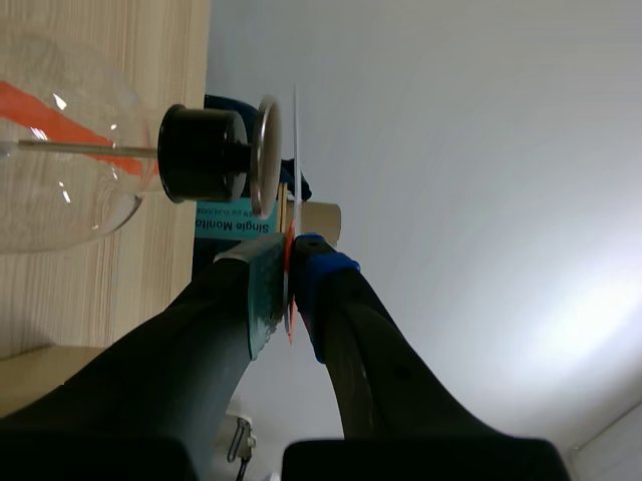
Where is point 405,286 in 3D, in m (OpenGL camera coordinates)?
(0.273, -0.166, -1.366)

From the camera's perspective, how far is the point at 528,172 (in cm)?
107.5

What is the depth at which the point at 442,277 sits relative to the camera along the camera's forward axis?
4.361 ft

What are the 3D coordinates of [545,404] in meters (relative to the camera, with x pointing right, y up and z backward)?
(1.034, -0.789, -1.838)

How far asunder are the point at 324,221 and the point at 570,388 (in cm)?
168.5

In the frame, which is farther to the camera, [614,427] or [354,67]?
[614,427]

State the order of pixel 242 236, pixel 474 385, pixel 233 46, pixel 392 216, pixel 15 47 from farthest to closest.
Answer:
pixel 474 385
pixel 392 216
pixel 233 46
pixel 242 236
pixel 15 47

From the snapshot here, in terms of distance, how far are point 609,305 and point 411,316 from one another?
27.47 inches

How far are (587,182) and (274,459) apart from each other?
6.890 ft

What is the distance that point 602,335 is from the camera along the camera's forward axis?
148.7 cm

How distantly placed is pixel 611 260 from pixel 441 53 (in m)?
0.90

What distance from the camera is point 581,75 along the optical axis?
3.013 ft

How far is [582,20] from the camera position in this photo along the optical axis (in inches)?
33.63

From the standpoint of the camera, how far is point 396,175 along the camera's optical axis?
3.578 ft

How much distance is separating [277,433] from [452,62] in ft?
6.73

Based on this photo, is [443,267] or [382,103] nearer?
[382,103]

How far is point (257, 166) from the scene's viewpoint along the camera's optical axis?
5.30 inches

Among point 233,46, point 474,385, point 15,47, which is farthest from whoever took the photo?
point 474,385

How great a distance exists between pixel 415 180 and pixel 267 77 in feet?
1.57

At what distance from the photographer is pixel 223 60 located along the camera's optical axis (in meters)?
0.90

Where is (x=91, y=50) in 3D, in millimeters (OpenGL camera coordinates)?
(-173, 138, -284)

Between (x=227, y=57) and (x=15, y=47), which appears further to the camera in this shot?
(x=227, y=57)

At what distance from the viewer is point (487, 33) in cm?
86.9
